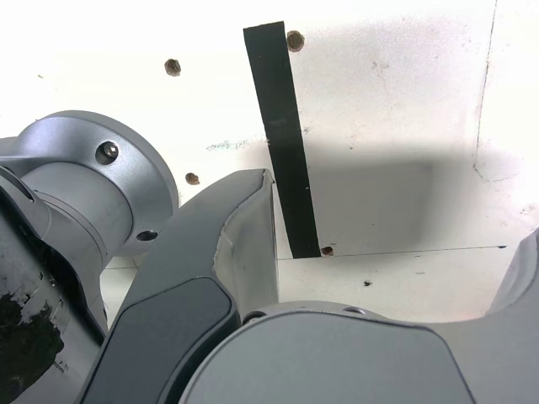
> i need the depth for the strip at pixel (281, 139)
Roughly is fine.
19 cm
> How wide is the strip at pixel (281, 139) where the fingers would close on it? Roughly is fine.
2 cm
